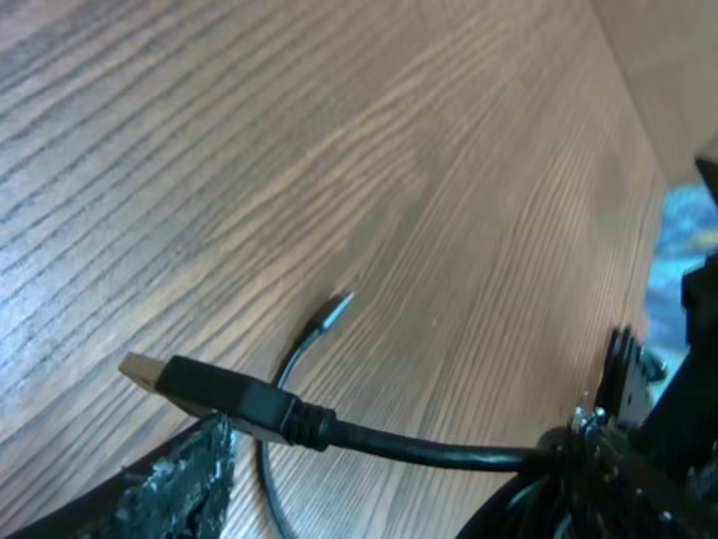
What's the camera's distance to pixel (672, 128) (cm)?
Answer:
Close to 72.8 cm.
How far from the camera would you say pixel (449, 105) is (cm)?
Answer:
Close to 39.5 cm.
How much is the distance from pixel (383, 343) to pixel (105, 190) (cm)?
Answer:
Straight line: 17.0 cm.
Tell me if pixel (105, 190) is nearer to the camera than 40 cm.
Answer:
yes
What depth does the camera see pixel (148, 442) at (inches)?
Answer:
Roughly 8.2 in.
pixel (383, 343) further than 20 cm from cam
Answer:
yes
